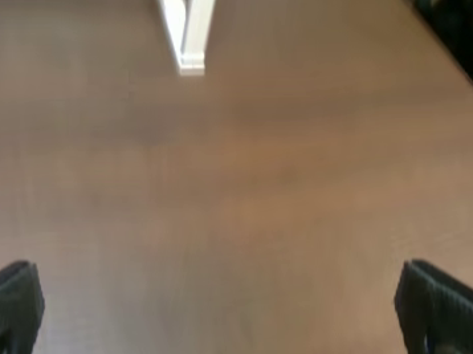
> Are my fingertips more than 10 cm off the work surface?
Yes.
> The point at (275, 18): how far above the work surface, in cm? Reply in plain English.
Its height is 0.0 cm.
